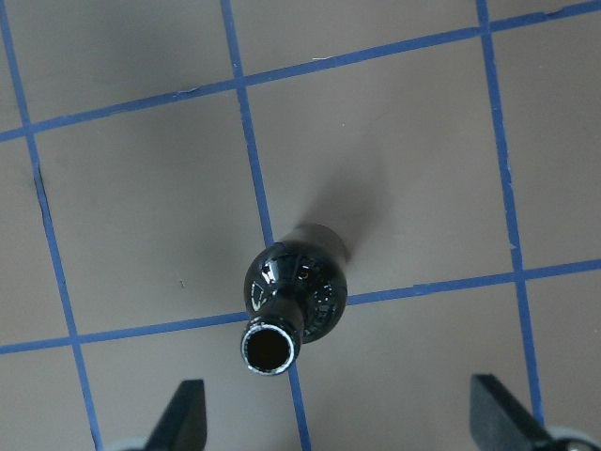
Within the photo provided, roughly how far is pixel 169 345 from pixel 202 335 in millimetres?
40

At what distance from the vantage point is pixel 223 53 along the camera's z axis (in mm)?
436

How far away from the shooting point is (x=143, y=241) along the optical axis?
18.36 inches

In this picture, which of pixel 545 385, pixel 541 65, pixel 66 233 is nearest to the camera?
pixel 541 65

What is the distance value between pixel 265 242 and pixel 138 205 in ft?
0.47

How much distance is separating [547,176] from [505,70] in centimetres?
10.7

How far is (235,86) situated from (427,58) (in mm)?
190

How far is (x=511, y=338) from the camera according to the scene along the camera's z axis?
432 millimetres

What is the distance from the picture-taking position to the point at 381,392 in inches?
17.82

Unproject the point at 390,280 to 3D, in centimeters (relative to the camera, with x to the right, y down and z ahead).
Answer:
(8.5, 5.8, 44.0)

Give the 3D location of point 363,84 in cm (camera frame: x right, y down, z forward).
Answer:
(5.6, -13.5, 42.3)

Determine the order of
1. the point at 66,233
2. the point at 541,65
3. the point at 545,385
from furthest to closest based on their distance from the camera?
the point at 66,233, the point at 545,385, the point at 541,65

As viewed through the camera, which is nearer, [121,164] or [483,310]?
[483,310]

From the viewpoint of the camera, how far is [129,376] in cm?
48.4

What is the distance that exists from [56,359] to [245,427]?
22.9 cm

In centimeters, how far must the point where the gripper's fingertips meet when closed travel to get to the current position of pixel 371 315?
29.4

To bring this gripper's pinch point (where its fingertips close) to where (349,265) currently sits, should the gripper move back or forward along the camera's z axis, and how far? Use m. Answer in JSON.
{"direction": "forward", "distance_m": 0.283}

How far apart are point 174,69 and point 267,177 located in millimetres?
145

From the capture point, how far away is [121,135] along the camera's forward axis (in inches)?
18.00

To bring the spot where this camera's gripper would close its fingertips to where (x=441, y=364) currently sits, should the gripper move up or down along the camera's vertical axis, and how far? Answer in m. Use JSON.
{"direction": "down", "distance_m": 0.084}

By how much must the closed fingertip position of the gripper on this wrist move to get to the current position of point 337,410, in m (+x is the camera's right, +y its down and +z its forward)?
(0.022, 0.139, 0.301)

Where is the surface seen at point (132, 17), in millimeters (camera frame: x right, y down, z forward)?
(-178, -210, 443)

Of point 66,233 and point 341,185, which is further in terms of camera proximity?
point 66,233

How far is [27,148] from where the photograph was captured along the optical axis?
1.546 feet

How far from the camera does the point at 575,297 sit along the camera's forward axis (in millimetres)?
420

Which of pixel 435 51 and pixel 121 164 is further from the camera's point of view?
pixel 121 164

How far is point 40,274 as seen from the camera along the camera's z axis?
0.48m
